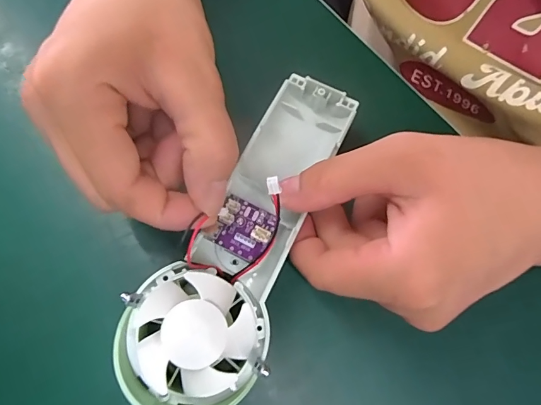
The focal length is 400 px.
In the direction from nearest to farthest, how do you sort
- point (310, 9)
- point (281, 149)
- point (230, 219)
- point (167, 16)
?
1. point (167, 16)
2. point (230, 219)
3. point (281, 149)
4. point (310, 9)

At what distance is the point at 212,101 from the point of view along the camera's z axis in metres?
0.16

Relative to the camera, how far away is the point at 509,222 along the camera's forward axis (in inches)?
6.28

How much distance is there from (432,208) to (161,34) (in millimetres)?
125

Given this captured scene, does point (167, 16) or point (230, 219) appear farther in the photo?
point (230, 219)

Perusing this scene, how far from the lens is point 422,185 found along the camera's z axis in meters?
0.16

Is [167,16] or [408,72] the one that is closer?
[167,16]

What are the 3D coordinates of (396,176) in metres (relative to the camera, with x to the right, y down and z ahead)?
(0.052, -0.011, 0.166)

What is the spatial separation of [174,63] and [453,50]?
0.18 m

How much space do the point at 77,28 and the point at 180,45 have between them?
3.7cm

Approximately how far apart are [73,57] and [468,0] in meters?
0.21

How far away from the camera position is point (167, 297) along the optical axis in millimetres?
162

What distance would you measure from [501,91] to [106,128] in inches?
8.20

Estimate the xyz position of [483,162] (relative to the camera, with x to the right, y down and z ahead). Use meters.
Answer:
(0.087, -0.016, 0.164)

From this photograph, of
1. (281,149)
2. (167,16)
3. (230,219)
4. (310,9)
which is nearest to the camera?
(167,16)

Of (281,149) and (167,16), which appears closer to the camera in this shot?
(167,16)

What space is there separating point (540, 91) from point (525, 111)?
0.01 meters

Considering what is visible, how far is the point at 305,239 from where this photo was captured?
0.20 metres

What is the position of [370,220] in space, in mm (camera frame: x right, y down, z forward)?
(51, 9, 205)

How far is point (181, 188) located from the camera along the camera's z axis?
0.18m

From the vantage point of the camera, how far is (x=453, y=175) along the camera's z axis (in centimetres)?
16.1

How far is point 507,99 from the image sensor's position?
0.23 meters

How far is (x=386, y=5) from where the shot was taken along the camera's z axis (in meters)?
0.24
